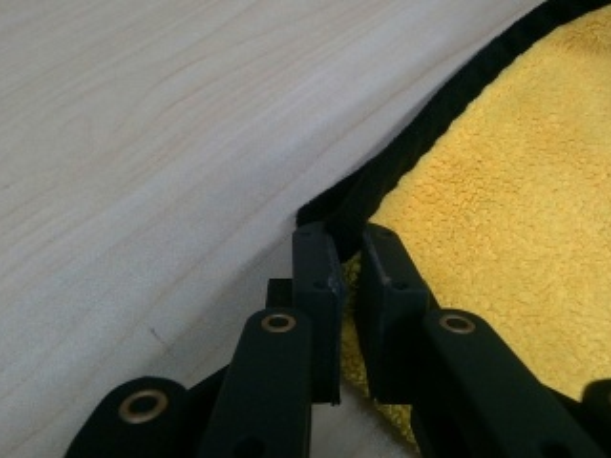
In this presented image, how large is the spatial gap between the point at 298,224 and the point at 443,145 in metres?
0.046

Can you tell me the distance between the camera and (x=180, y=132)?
0.132 meters

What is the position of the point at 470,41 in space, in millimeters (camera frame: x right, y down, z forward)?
(60, -69, 151)

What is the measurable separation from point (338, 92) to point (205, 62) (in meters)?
0.047

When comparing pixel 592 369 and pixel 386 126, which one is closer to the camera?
pixel 592 369

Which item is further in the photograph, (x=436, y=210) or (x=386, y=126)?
(x=386, y=126)

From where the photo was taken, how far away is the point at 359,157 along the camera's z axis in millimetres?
131

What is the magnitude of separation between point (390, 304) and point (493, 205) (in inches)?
1.85

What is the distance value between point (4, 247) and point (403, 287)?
11.1cm

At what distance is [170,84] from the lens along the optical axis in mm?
138

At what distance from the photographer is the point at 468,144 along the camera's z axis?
114 millimetres

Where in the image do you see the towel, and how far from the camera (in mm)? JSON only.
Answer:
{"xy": [552, 212], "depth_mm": 102}

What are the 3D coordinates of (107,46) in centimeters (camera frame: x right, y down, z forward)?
(-6.8, -6.3, 14.2)

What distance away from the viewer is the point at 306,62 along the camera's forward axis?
0.471 ft

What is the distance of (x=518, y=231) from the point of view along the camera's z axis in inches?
3.90

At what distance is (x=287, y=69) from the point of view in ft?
0.466

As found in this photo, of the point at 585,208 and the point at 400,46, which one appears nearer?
the point at 585,208

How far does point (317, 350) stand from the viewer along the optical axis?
0.076 m
